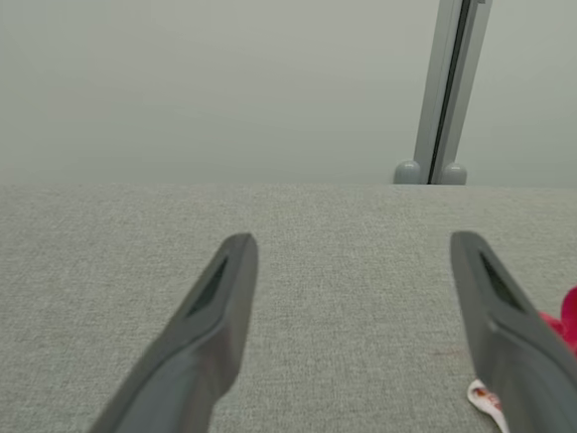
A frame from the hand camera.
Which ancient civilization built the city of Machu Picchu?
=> Machu Picchu was built by the Inca civilization.
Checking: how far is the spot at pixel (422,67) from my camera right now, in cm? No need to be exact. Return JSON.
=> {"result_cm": 65}
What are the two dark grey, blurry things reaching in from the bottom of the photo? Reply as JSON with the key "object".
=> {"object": "gripper fingers"}
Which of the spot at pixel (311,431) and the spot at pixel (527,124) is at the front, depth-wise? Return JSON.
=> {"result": "spot at pixel (311,431)"}
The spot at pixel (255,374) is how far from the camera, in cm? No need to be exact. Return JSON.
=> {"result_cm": 22}
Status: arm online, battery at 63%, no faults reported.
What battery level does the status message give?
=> 63%
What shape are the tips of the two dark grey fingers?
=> Rounded
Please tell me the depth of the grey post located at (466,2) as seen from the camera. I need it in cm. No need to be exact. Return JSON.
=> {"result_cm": 62}
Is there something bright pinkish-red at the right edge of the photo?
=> Yes, there is.
